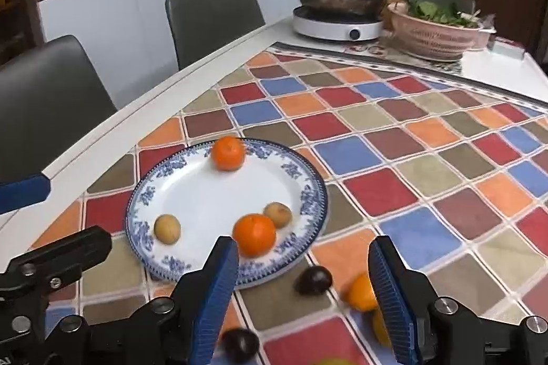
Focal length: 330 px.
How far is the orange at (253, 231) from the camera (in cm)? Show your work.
Physical span: about 3.8 cm
Edge pixels: (245, 215), (264, 253)
Apparent span = sqrt((264 - 245)^2 + (253 - 215)^2) = 42 px
Depth = focal length * physical span / apparent span = 330 * 3.8 / 42 = 29.9 cm
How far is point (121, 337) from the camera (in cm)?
6.1
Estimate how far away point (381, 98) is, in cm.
55.0
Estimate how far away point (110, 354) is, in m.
0.055
